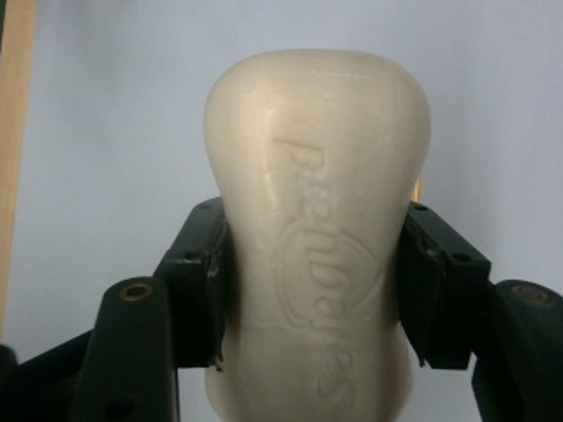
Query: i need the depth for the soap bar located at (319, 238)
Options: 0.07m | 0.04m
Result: 0.07m
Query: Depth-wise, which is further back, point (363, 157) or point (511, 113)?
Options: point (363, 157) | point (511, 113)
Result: point (511, 113)
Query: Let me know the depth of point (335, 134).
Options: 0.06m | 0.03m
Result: 0.06m
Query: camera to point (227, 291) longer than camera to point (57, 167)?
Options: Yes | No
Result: No
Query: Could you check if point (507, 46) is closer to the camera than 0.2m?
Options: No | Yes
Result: No
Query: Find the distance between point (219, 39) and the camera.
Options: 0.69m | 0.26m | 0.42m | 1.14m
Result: 0.26m
